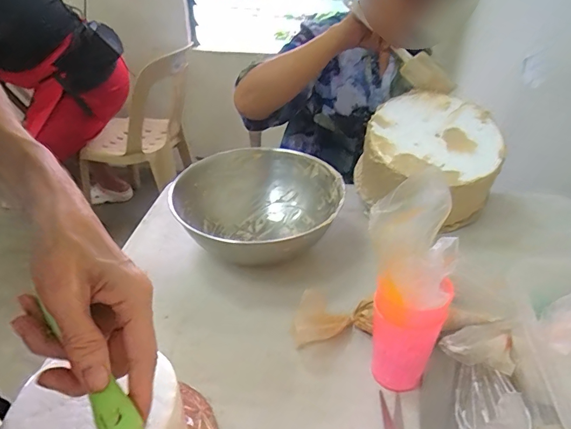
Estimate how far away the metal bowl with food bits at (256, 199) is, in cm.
64.5
